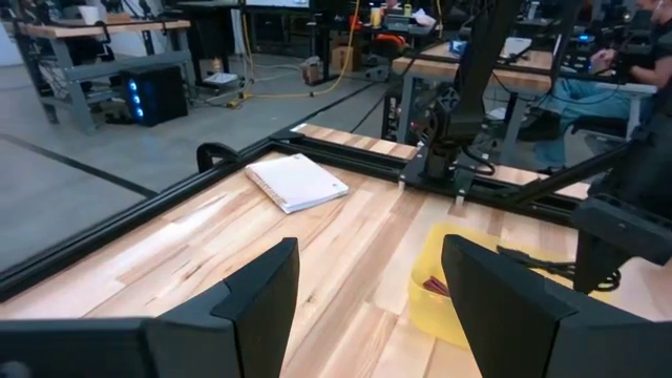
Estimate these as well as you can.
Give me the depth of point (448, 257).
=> 10.1 cm
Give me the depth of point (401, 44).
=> 415.2 cm
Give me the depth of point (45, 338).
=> 3.6 cm
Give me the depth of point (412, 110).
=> 196.1 cm
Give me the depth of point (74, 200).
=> 210.0 cm
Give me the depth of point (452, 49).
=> 205.1 cm
